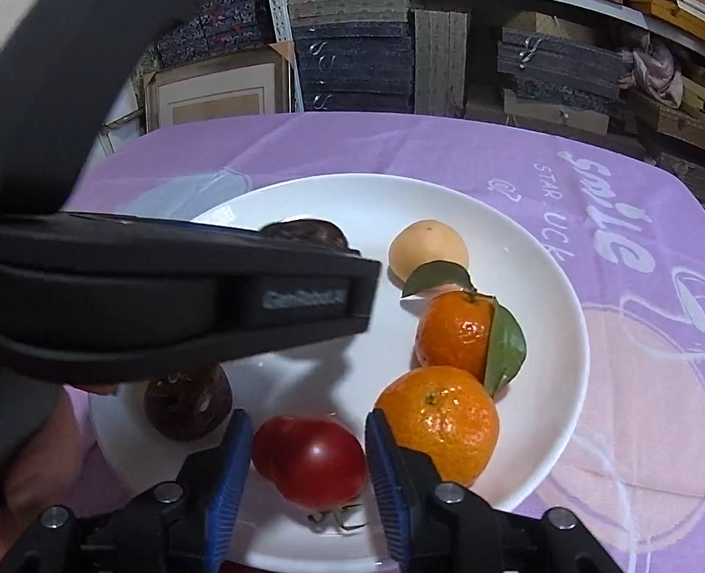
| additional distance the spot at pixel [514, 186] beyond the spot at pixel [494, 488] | 9.2 inches |
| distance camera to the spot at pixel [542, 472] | 4.3 inches |
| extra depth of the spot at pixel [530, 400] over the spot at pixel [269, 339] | 3.3 inches |
